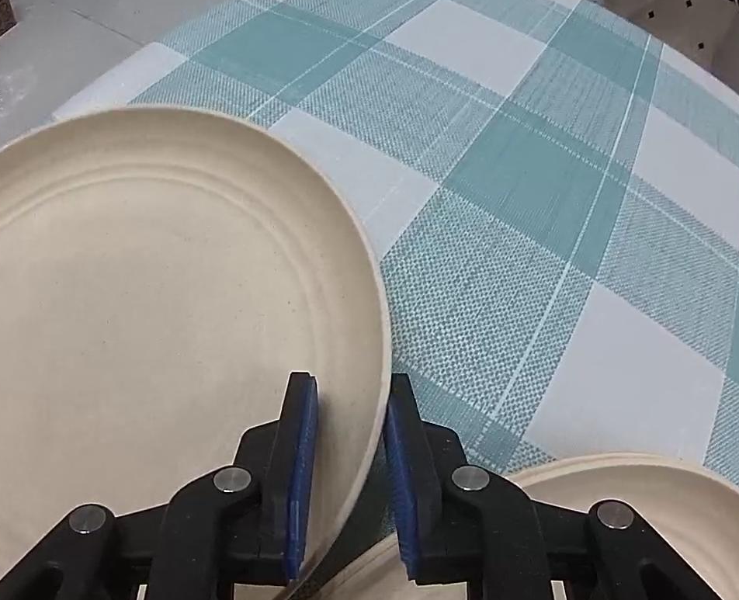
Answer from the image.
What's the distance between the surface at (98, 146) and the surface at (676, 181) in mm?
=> 280 mm
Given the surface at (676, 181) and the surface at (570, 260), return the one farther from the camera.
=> the surface at (676, 181)
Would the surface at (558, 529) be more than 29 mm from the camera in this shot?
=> yep
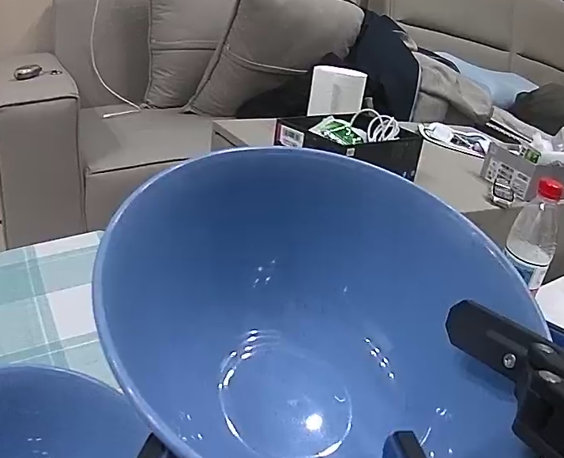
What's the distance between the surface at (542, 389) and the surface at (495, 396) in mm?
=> 58 mm
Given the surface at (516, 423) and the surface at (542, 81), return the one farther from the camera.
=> the surface at (542, 81)
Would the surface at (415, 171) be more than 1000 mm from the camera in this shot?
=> nope
